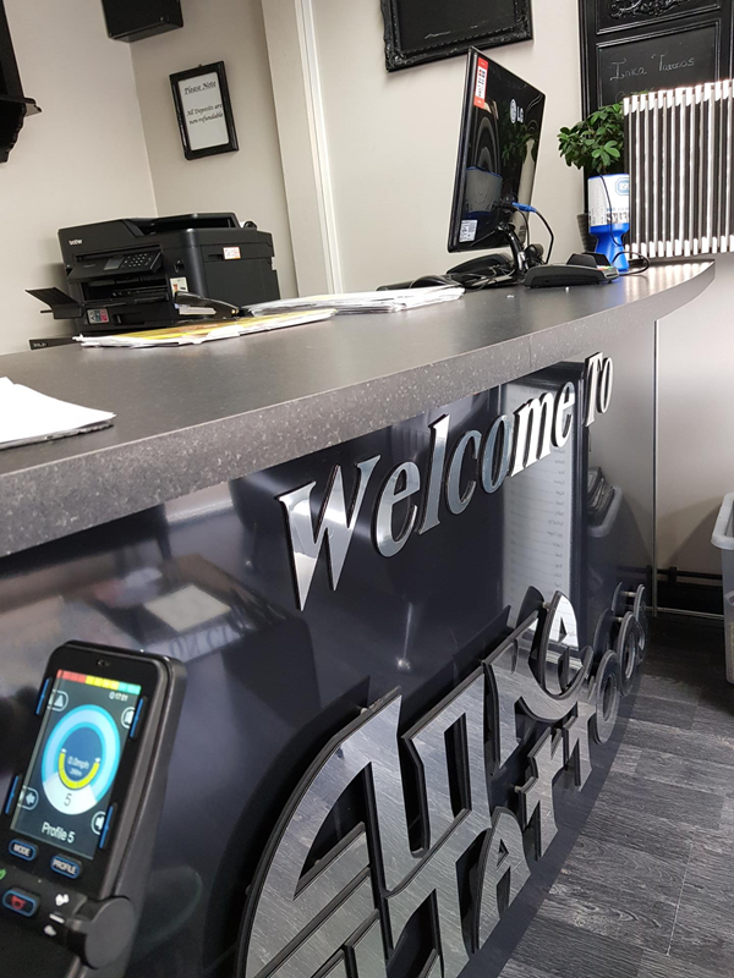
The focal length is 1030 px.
The estimated length of the printer at (x=159, y=270) is 0.55 m.
